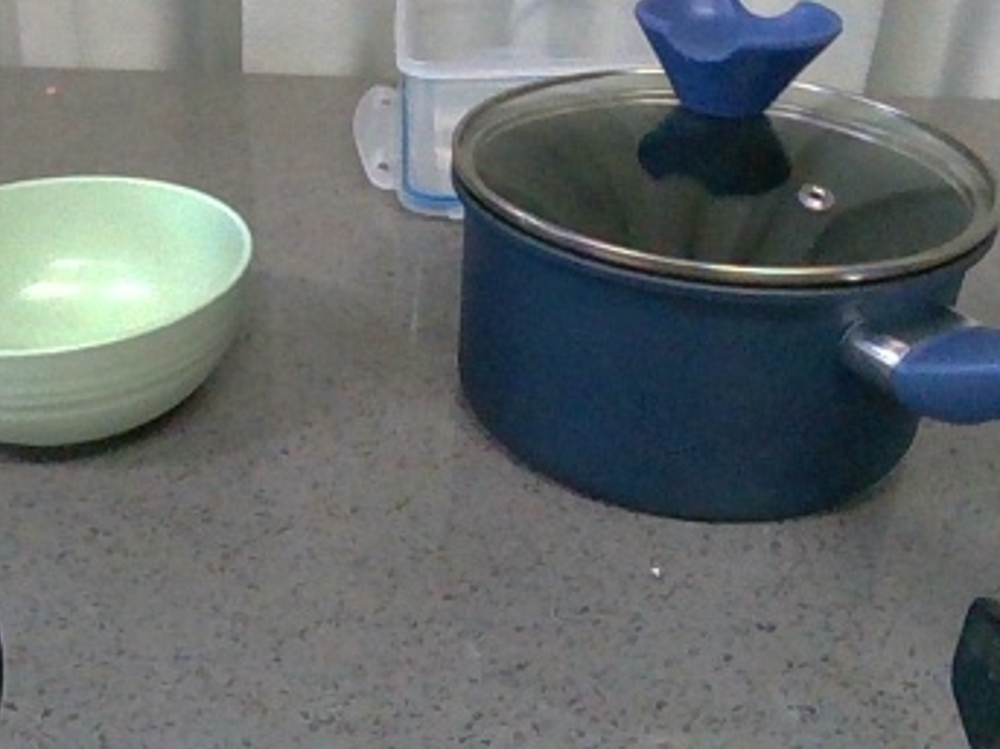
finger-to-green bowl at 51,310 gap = 372 millimeters.
